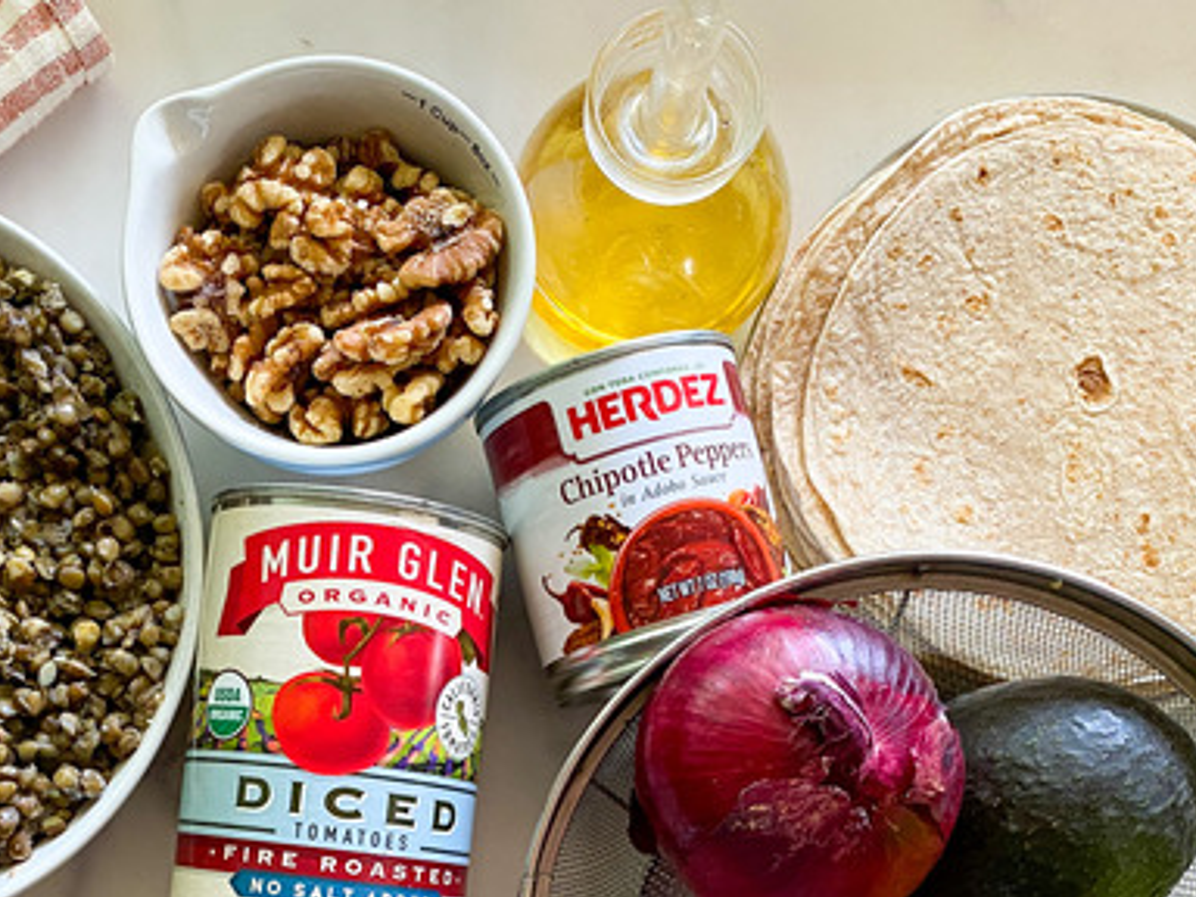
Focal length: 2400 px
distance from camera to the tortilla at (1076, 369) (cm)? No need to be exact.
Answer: 62 centimetres
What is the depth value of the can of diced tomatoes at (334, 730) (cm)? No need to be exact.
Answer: 56 centimetres
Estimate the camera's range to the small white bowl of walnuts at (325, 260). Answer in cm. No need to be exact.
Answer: 58 centimetres
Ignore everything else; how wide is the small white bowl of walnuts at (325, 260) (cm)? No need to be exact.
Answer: 10 centimetres
